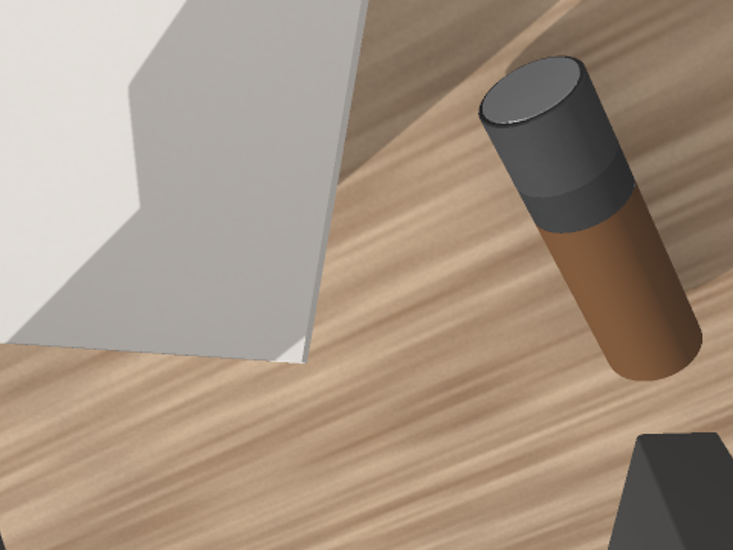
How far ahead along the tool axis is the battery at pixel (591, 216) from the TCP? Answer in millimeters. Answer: Estimated 23 millimeters.
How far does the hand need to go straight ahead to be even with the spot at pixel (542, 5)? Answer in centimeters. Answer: 3.7 centimeters ahead.
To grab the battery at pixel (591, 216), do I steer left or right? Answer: For the battery at pixel (591, 216), it's right.
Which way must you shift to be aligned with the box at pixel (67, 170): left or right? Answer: For the box at pixel (67, 170), it's left.
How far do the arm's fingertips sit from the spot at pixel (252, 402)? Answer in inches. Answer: Distance is 1.5 inches.
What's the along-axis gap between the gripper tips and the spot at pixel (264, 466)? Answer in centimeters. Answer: 3.4 centimeters more.
